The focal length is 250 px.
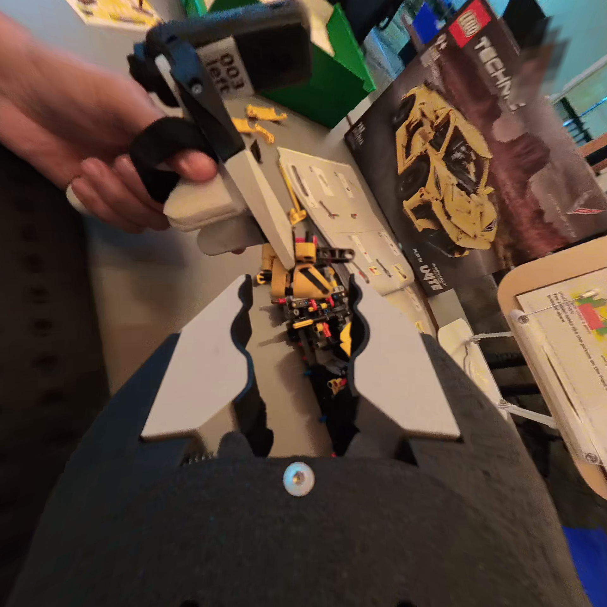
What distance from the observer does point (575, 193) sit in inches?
13.77

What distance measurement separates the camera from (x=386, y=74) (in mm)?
3161

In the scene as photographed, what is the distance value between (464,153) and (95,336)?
540 millimetres

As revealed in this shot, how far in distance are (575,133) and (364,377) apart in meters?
5.16

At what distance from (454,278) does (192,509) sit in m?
0.53

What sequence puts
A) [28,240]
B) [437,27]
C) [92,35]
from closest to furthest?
[28,240] < [92,35] < [437,27]

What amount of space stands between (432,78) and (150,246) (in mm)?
506

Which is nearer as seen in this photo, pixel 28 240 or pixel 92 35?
pixel 28 240

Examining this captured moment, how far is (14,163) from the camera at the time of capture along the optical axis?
0.17 meters

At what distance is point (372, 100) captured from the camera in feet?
7.93

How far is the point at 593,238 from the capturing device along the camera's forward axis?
0.36 meters

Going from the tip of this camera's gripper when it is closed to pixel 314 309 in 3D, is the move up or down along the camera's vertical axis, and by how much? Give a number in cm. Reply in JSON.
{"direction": "down", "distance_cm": 2.1}

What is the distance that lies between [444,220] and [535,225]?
0.408ft

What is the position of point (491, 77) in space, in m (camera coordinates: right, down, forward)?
(0.275, -0.331, 0.372)

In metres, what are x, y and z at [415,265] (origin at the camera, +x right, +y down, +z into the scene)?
(0.225, -0.076, 0.511)

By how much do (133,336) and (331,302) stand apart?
0.642 feet

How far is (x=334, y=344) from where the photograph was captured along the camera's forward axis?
0.27m

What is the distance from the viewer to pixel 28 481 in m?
0.13

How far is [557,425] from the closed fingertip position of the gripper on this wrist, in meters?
0.46

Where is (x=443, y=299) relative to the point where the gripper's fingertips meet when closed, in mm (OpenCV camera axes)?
(306, 6, 405)

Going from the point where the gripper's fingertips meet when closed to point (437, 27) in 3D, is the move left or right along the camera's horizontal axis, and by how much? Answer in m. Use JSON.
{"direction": "right", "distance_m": 0.861}

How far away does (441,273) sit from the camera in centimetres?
48.4

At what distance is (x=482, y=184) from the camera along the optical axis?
1.346ft

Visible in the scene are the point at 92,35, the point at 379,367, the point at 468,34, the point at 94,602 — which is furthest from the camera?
the point at 468,34

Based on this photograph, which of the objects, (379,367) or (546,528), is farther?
(379,367)

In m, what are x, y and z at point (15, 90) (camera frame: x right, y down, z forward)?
(-0.154, -0.114, 0.137)

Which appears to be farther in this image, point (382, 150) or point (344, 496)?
point (382, 150)
